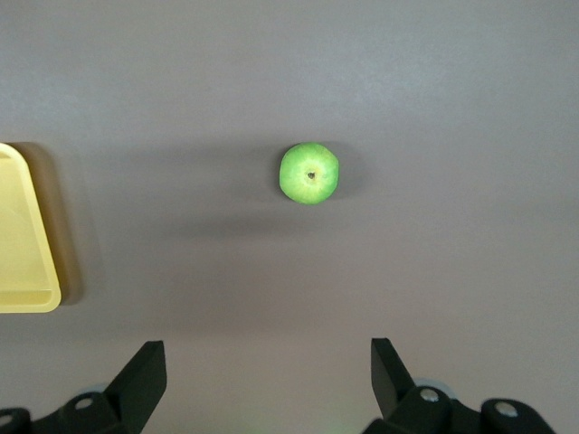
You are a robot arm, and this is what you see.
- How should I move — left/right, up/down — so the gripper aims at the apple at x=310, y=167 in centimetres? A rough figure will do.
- 4 cm right and 9 cm up
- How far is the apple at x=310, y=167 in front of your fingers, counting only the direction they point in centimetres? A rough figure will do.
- around 27 cm
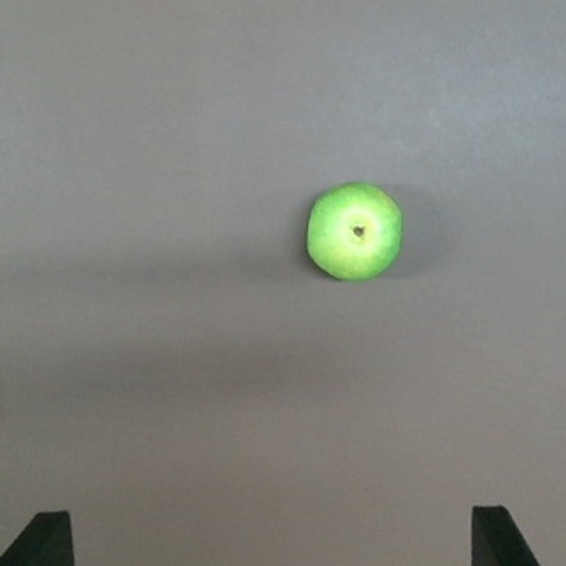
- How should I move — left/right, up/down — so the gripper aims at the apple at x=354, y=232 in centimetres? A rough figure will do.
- 4 cm right and 5 cm up
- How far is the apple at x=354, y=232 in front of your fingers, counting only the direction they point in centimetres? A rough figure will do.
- around 37 cm
